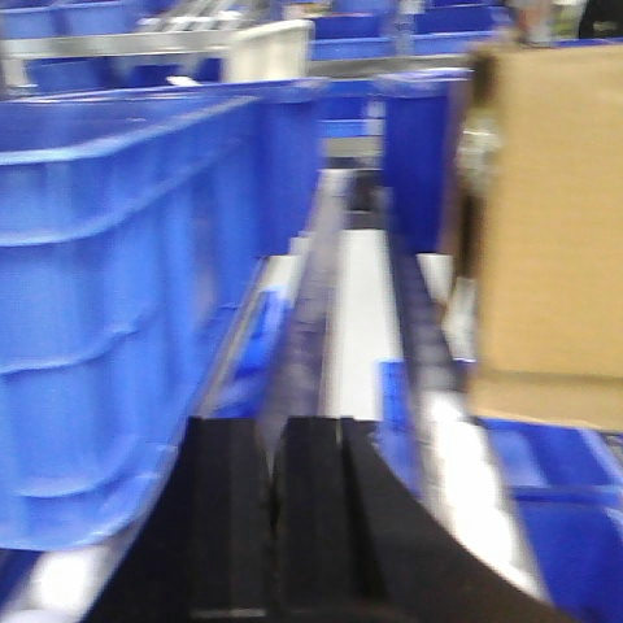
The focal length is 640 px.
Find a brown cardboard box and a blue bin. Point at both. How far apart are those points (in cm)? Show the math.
Brown cardboard box: pixel (579, 234), depth: about 30.0 cm
Blue bin: pixel (421, 103), depth: about 64.6 cm
Offset in the image plane: about 16.2 cm
Depth offset = 64.6 - 30.0 = 34.6 cm
Distance = sqrt(offset in the image plane^2 + depth offset^2) = sqrt(16.2^2 + 34.6^2) = 38.2 cm
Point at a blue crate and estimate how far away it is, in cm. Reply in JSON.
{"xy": [55, 253], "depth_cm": 23.3}
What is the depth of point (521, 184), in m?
0.300
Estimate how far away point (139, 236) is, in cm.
28.3
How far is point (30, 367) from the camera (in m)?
0.245
